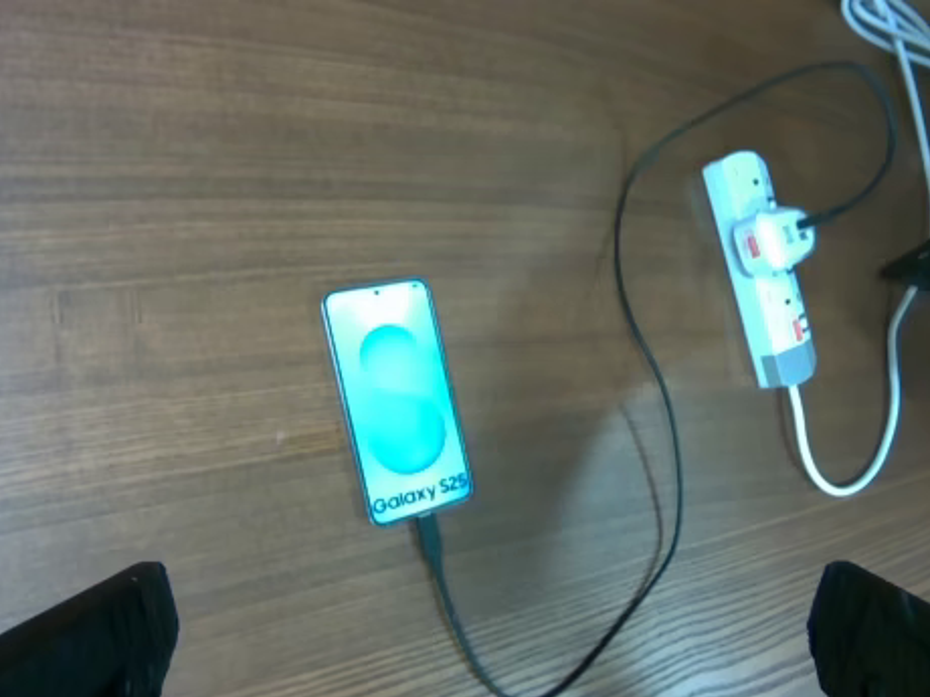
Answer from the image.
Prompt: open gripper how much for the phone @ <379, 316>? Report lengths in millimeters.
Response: 70 millimeters

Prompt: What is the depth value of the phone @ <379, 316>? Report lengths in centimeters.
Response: 41.3 centimeters

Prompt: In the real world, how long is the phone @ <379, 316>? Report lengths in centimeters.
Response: 14.8 centimeters

